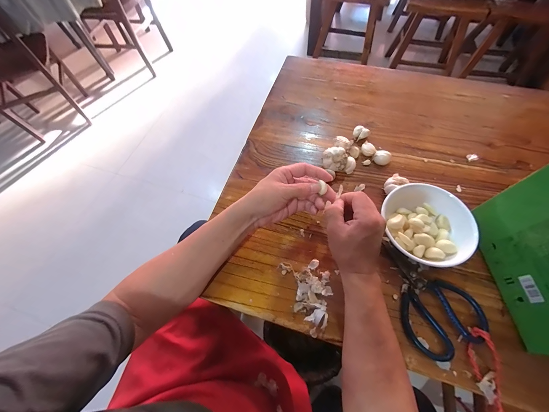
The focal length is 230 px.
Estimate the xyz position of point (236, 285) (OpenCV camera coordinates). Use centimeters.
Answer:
(-6.5, 13.6, 40.0)

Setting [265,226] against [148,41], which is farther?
[148,41]

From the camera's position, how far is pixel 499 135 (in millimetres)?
522

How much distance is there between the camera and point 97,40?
1.906 m

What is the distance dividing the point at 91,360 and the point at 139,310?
78 millimetres

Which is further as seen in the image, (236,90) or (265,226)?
(236,90)

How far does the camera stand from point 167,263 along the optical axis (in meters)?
0.357

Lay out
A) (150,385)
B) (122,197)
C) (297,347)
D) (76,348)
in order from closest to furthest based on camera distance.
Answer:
(76,348)
(150,385)
(297,347)
(122,197)

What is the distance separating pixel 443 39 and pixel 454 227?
96.82 inches

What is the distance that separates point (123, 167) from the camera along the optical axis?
1441 mm

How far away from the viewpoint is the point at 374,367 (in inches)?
11.41

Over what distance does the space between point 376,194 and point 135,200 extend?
142.0 cm

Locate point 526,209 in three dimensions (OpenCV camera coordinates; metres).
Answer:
(0.350, 0.005, 0.323)

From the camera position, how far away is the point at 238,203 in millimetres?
384

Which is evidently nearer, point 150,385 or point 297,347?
point 150,385

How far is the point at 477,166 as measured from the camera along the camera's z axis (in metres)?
0.486

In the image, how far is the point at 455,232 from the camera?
40.3cm

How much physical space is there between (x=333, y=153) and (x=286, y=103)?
228 mm

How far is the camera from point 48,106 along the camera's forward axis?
177.0cm

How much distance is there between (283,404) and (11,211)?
183.1cm

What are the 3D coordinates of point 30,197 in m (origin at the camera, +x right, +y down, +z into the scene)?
(-1.476, -0.052, 1.406)

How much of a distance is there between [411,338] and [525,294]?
17.0 cm

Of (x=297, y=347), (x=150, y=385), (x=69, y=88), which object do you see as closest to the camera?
(x=150, y=385)
